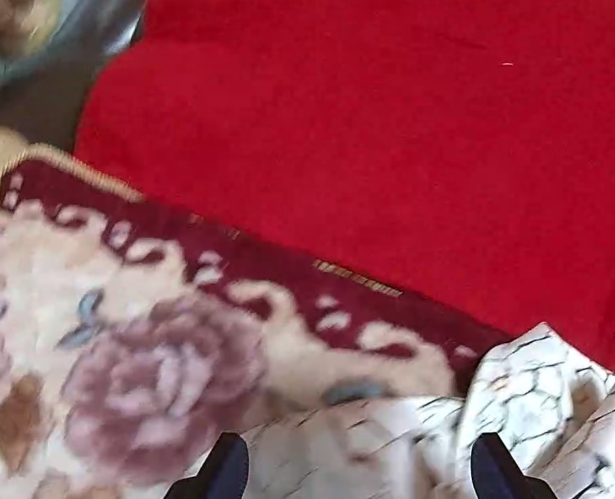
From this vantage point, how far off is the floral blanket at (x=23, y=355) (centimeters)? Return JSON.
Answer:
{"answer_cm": 23.5}
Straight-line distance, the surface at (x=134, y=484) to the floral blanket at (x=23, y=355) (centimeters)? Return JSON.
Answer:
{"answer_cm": 13.4}
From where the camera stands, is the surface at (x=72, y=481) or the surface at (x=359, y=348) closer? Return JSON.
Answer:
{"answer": "surface at (x=72, y=481)"}
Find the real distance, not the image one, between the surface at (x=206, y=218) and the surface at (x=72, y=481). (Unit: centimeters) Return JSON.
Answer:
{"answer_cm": 26.5}
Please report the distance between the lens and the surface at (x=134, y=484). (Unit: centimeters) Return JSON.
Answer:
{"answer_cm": 17.6}
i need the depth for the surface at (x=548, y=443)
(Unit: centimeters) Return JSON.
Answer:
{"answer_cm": 17.5}
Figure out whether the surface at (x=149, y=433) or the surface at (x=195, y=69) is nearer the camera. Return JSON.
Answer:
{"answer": "surface at (x=149, y=433)"}
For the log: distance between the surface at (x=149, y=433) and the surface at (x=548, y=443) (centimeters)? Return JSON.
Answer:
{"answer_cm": 21.9}
